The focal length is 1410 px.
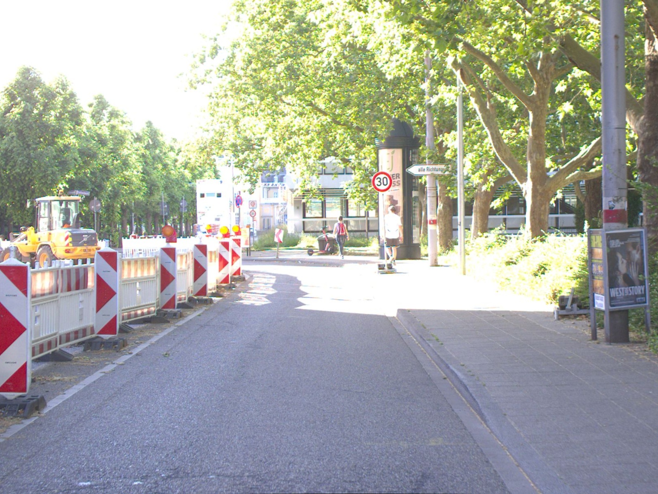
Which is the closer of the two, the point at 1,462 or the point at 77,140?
the point at 1,462

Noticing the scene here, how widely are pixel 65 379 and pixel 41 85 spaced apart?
2245 inches

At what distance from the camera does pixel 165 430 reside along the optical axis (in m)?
10.7

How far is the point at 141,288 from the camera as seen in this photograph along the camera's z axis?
20.5m

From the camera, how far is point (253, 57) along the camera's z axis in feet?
160

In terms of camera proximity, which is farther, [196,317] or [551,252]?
[551,252]

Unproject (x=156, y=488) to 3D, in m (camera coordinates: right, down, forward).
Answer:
(-1.02, 1.42, 8.40)

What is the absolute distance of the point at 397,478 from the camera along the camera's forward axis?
342 inches

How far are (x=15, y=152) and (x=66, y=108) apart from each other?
4.55 m

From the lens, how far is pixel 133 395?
12.9m

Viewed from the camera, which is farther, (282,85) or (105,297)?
(282,85)

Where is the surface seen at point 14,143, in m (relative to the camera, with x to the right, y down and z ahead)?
(-15.36, -5.02, 68.95)

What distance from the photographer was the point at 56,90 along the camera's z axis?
69990mm

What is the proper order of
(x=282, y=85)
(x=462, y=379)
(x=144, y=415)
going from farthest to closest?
(x=282, y=85) > (x=462, y=379) > (x=144, y=415)

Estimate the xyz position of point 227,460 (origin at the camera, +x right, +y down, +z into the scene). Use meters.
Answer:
(-0.67, 1.40, 9.31)

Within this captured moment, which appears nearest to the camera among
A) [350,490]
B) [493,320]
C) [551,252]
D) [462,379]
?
[350,490]

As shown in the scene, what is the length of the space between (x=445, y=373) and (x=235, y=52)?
1536 inches

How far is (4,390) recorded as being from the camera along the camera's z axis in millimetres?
13263

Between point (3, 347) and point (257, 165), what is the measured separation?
60.1 m

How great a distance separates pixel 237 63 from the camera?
52.7 meters

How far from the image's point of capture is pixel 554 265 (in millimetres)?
25939

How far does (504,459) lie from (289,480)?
158 cm

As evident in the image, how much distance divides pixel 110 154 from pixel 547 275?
53.5 metres
